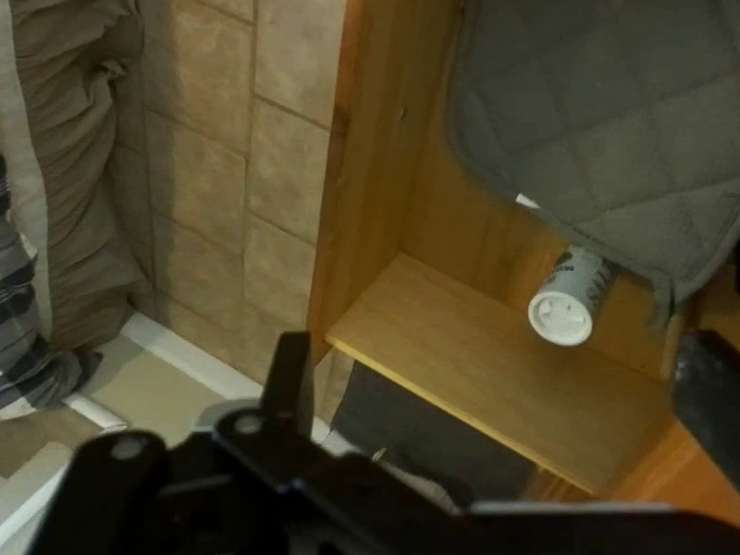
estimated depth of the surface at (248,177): 5 feet
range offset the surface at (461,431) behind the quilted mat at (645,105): 4 feet
